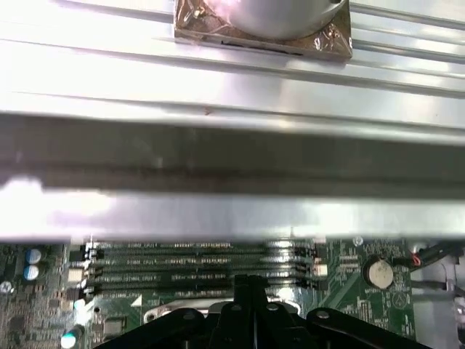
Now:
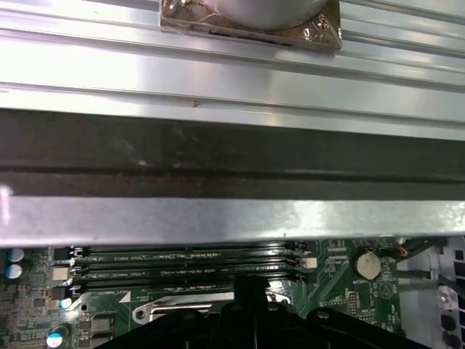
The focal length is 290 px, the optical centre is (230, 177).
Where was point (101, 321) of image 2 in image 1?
[113, 324]
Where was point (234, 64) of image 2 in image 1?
[245, 73]
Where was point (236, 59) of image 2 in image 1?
[247, 69]
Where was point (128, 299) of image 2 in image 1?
[140, 303]
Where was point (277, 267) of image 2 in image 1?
[287, 273]
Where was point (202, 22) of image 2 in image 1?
[214, 33]
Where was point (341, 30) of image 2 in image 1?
[351, 39]
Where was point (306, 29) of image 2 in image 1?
[316, 39]
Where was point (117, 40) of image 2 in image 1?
[133, 51]
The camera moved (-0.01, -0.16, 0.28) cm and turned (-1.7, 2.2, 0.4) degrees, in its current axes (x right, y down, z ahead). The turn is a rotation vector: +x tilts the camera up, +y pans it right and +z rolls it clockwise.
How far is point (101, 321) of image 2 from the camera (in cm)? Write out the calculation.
Match in image 1: (113, 324)
Lens distortion: small
Without the rotation = (113, 324) rotated by (1.7, -2.2, -0.4) degrees = (103, 316)
Disparity in y = 316 - 321 = -5 px, too small to triangulate
Depth: about 16.3 cm
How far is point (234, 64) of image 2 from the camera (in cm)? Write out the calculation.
Match in image 1: (245, 73)
Lens distortion: small
Without the rotation = (245, 73) rotated by (1.7, -2.2, -0.4) degrees = (233, 63)
Disparity in x = 233 - 234 = -1 px, too small to triangulate
Depth: about 24.2 cm
